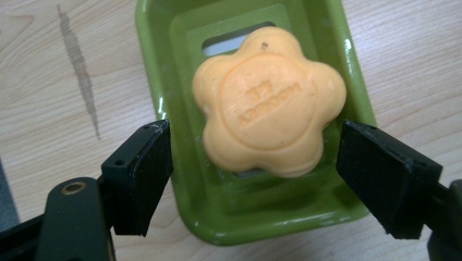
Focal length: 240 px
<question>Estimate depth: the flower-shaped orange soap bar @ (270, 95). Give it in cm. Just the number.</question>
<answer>8.9</answer>
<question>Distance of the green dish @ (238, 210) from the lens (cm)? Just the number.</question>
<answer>11.7</answer>
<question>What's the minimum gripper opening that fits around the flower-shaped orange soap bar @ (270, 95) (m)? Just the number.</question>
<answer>0.053</answer>
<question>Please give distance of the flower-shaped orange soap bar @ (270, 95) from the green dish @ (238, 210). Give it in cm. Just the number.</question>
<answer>6.1</answer>
